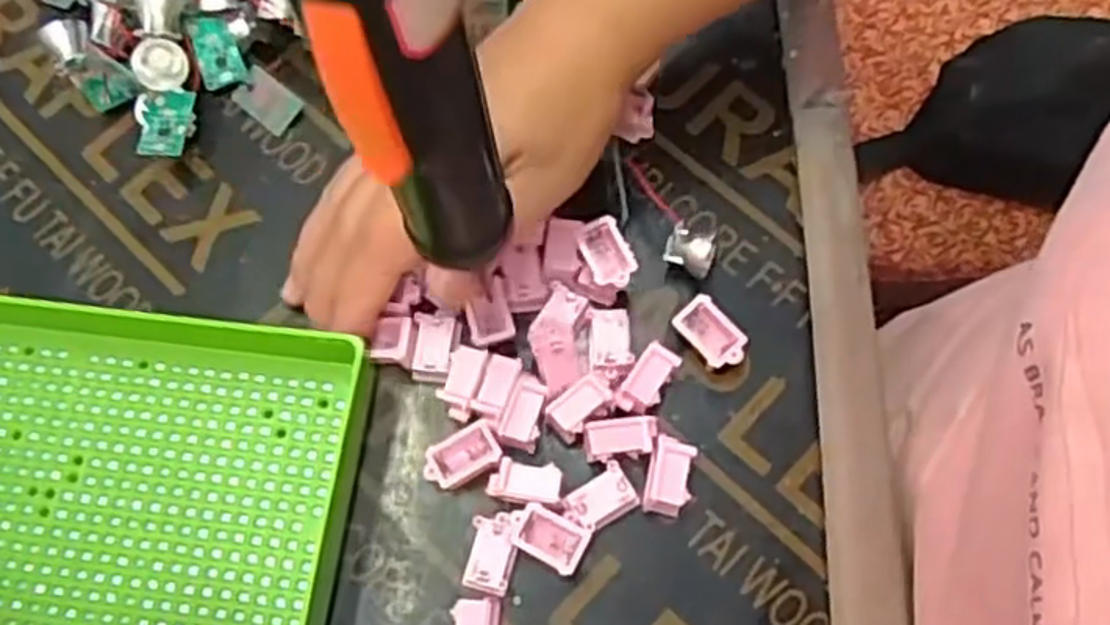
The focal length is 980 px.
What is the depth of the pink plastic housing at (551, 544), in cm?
37.7
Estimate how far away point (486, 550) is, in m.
0.369
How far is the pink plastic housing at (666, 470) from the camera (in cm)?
38.3
